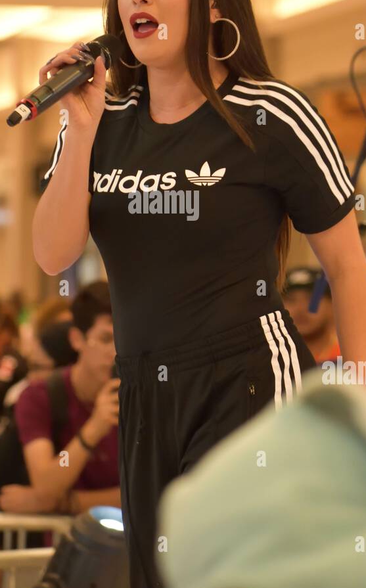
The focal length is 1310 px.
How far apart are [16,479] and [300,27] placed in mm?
8548

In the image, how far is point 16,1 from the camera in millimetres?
11110

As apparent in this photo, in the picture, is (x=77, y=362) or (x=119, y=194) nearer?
(x=119, y=194)

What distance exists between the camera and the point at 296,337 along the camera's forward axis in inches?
65.5

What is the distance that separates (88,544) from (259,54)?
3.90 ft

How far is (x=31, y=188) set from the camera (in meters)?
14.5

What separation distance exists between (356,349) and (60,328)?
243 centimetres

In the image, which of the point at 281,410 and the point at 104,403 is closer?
the point at 281,410

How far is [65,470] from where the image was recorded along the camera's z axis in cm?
326

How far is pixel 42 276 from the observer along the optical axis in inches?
586

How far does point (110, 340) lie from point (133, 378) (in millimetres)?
1815

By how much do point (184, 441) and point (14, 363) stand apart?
418 cm

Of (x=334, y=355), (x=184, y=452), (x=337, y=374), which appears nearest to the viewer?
(x=337, y=374)

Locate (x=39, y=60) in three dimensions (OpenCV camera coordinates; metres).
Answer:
(-1.48, -2.40, 13.35)

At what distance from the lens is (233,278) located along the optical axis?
1.63 metres

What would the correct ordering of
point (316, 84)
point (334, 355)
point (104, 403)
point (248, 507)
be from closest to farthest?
point (248, 507), point (104, 403), point (334, 355), point (316, 84)

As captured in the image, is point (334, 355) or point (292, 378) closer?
point (292, 378)

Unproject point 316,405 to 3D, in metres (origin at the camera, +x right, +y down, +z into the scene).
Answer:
(0.05, 0.05, 0.54)

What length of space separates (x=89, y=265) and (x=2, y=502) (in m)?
11.3

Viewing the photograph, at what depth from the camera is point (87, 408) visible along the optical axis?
11.6 ft

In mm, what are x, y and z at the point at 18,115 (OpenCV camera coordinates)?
(-185, -201, 1461)

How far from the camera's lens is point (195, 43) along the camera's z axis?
1.67 metres

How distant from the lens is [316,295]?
2.49 metres
